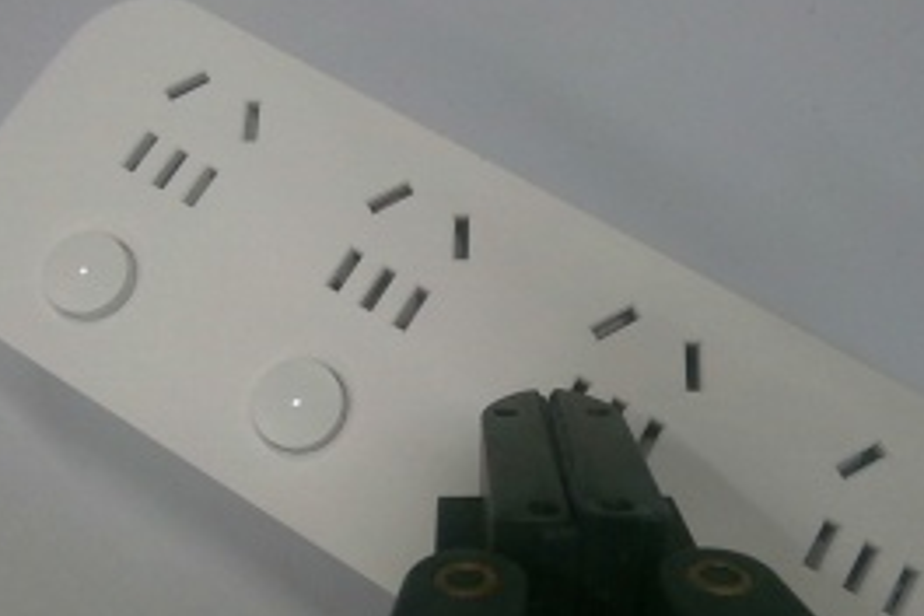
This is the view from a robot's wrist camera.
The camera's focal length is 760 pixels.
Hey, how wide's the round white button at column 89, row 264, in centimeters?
About 1.5 cm.
